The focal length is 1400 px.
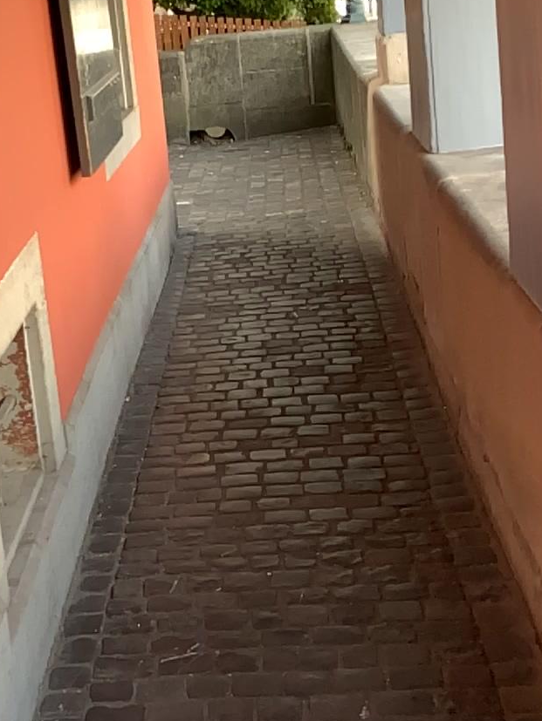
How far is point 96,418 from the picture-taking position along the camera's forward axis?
4307 millimetres

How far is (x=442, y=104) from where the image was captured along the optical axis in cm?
434

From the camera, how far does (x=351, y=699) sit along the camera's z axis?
271cm

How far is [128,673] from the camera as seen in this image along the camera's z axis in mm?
2854

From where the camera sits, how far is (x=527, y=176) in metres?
2.38

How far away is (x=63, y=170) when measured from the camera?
12.4 feet

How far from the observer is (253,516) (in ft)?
11.7

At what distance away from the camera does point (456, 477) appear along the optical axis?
369cm

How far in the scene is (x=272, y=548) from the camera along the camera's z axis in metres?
3.37
